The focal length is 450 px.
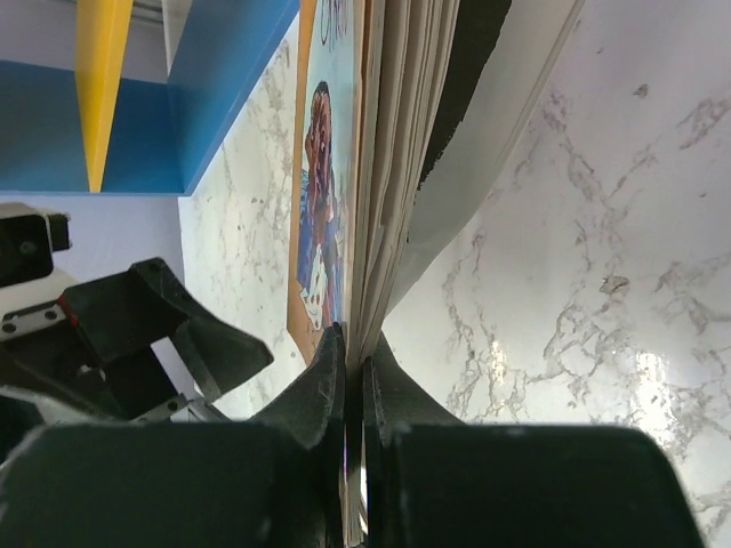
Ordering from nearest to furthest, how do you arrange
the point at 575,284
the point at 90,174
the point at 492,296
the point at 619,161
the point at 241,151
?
the point at 619,161 < the point at 575,284 < the point at 492,296 < the point at 241,151 < the point at 90,174

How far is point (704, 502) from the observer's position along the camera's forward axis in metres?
0.178

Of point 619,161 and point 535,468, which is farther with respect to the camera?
point 619,161

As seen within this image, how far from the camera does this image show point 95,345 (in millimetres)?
251

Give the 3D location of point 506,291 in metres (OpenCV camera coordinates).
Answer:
(0.079, 0.009, 0.245)

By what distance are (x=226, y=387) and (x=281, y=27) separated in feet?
1.099

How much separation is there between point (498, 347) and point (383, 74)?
19.5cm

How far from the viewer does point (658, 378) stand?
0.187m

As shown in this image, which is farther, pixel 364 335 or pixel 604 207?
pixel 604 207

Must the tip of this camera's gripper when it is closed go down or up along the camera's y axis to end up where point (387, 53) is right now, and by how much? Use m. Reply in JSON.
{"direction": "up", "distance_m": 0.066}

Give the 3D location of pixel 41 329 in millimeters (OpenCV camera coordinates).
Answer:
(-177, 30, 243)

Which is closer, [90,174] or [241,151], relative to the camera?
[241,151]

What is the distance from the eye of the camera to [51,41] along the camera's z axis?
27.38 inches

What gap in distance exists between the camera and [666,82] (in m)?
0.175

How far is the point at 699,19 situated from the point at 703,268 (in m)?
0.093

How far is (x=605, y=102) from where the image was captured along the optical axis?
0.637ft

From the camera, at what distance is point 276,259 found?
1.581 ft

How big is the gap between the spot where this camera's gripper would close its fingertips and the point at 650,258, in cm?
13.1

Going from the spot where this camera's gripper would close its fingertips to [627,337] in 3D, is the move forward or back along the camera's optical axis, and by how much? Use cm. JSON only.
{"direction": "forward", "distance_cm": 4.7}

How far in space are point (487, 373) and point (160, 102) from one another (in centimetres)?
69.7

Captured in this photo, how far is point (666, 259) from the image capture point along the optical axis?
0.181 metres

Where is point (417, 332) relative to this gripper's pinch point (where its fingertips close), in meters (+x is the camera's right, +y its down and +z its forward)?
(0.039, 0.019, 0.160)

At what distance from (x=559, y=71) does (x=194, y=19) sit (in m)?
0.554

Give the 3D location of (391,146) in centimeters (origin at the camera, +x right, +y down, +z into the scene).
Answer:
(0.6, -2.8, 9.8)

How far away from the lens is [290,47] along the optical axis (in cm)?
41.6

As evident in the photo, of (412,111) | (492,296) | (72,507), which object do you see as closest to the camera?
(72,507)

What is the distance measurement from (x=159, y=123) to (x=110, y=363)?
56.8 centimetres
